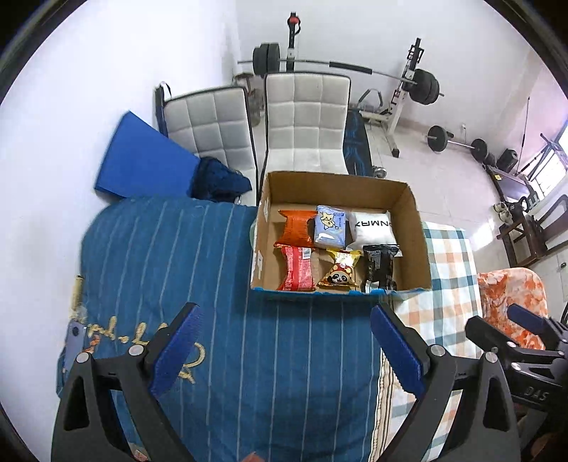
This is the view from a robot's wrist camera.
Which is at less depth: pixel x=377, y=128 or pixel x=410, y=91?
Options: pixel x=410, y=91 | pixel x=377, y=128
pixel x=410, y=91
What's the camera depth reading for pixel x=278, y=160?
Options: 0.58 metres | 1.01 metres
1.01 metres
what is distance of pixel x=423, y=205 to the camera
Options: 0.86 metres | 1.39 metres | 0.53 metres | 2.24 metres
1.39 metres
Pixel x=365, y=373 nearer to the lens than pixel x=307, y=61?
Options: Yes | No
Yes
